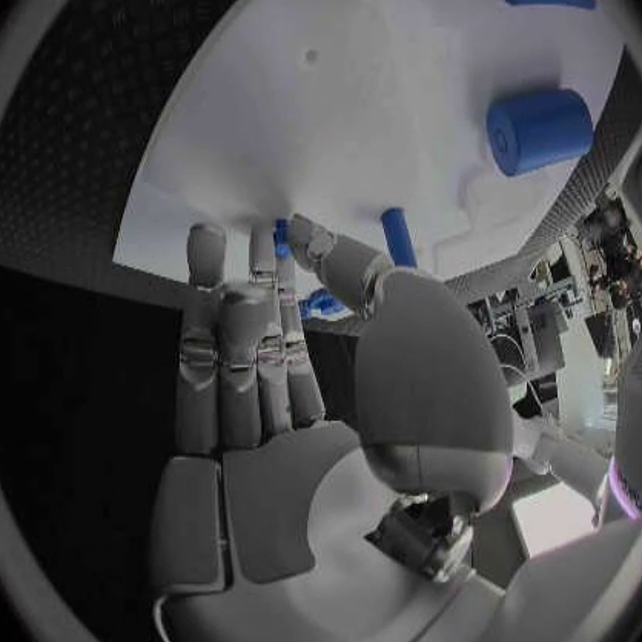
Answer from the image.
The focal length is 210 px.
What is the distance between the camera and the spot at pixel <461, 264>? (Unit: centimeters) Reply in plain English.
The distance between the lens and the spot at pixel <461, 264> is 26.0 centimeters.
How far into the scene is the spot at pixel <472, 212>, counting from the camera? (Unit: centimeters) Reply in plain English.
The spot at pixel <472, 212> has a depth from the camera of 14.7 centimeters.
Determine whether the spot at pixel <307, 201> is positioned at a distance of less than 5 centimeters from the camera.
No
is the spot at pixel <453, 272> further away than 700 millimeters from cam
No
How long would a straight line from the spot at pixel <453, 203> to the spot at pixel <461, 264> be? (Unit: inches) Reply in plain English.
The Euclidean distance from the spot at pixel <453, 203> to the spot at pixel <461, 264> measures 6.3 inches.
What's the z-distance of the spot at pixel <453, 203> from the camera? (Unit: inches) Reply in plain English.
The camera sees the spot at pixel <453, 203> at a depth of 5.4 inches.
